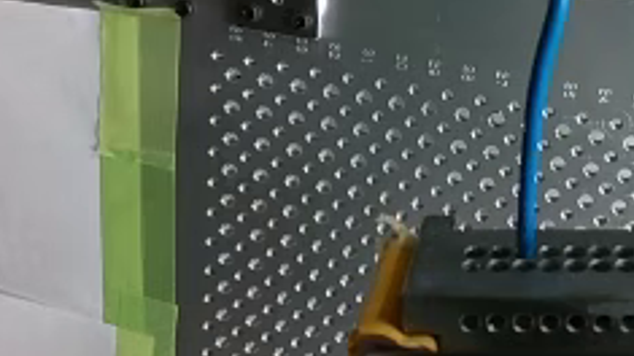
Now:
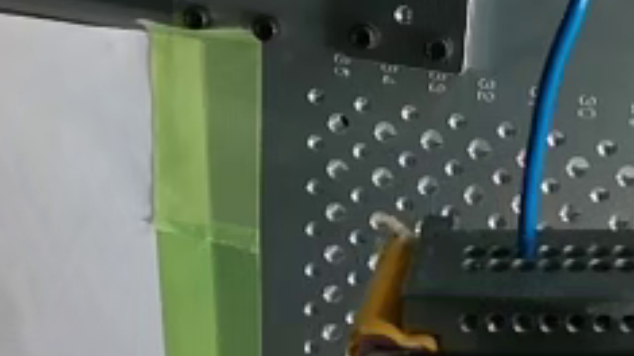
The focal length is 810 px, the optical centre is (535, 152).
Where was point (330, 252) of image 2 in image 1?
[226, 168]
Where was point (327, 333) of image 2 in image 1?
[223, 230]
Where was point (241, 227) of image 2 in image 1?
[162, 152]
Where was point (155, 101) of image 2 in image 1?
[102, 59]
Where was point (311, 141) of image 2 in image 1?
[213, 87]
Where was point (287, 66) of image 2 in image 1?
[198, 34]
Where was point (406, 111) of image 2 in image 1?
[280, 65]
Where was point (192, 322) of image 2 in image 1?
[123, 225]
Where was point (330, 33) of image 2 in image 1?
[227, 11]
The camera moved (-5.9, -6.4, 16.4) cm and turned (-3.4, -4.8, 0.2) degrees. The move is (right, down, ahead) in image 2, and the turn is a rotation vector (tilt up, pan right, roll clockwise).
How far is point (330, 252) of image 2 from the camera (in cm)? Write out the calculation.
Match in image 1: (226, 168)
Lens distortion: small
Without the rotation = (226, 168) rotated by (3.4, 4.8, -0.2) degrees = (301, 121)
Parallax in y = 121 − 252 = -131 px
Pixels from centre = 121 − 152 = -31 px
Depth = (focal length × move down − pixels from centre × move ahead) ÷ parallax = (810 × (-6.4) − (-31) × 16.4) ÷ (-131) = (-5184 − (-508.4)) ÷ (-131) = -4675.6 ÷ (-131) = 35.7 cm
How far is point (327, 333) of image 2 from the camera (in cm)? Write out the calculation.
Match in image 1: (223, 230)
Lens distortion: small
Without the rotation = (223, 230) rotated by (3.4, 4.8, -0.2) degrees = (300, 181)
Parallax in y = 181 − 333 = -152 px
Pixels from centre = 181 − 152 = 29 px
Depth = (focal length × move down − pixels from centre × move ahead) ÷ parallax = (810 × (-6.4) − 29 × 16.4) ÷ (-152) = (-5184 − 475.6) ÷ (-152) = -5659.6 ÷ (-152) = 37.2 cm
